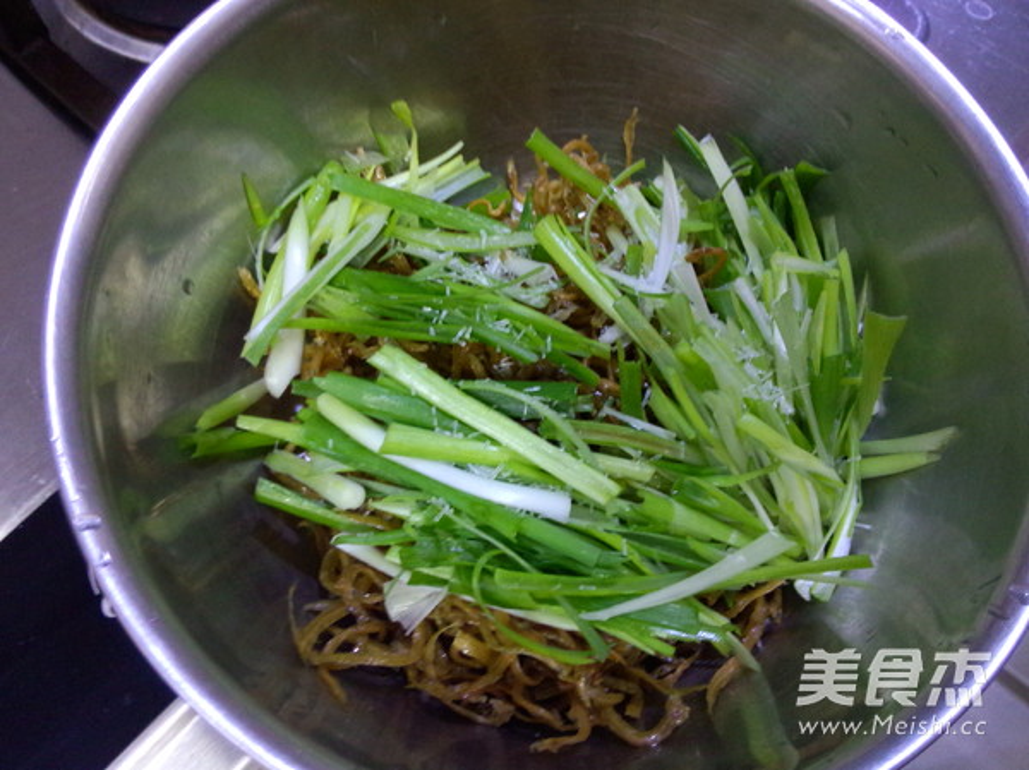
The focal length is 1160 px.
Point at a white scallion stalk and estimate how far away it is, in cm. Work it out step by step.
Position in the image: (446, 470)
Opposite edges: (318, 407), (566, 518)
Span in pixels = √((566 − 318)² + (518 − 407)²) = 272 px
True span ≈ 5.8 cm
Depth = focal length × true span / span in pixels = 1160 × 5.8 / 272 = 24.7 cm
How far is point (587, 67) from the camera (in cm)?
28.9
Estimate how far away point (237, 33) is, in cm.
24.4
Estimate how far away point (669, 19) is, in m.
0.272
